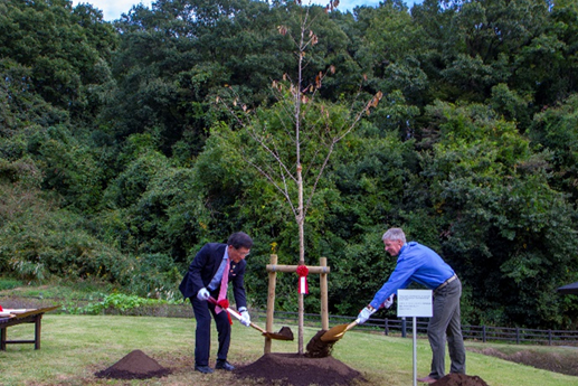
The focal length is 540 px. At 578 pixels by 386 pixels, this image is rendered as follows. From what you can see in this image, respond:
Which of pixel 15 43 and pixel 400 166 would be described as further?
pixel 15 43

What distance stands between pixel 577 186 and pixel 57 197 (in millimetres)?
26554

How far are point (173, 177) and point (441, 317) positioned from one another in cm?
2289

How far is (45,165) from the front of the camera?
31.0 meters

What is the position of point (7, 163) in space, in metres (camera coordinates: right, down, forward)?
(-14.67, -1.51, 28.16)

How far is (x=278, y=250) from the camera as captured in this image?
23415 mm

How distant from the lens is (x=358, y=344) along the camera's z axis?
11.2 meters

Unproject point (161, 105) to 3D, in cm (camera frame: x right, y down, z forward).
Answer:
(-783, -536, 3306)

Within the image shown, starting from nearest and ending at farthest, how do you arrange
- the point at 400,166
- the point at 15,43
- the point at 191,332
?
the point at 191,332 < the point at 400,166 < the point at 15,43

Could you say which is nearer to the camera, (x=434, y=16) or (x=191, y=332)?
(x=191, y=332)

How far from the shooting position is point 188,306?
51.7ft

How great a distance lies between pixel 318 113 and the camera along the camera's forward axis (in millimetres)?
23891

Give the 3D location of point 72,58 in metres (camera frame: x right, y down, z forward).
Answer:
(-16.41, -10.15, 40.84)

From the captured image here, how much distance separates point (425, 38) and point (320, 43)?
6.57 meters

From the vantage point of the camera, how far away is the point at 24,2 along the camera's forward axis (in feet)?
135

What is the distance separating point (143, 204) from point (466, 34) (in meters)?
18.9

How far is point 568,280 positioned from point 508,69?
1087cm

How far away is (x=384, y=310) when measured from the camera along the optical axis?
2297 cm

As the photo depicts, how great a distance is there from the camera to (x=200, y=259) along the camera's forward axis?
6.31 m

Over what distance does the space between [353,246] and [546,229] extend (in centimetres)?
770

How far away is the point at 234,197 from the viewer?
84.2 feet

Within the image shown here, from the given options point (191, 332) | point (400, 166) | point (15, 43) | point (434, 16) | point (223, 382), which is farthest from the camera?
point (15, 43)
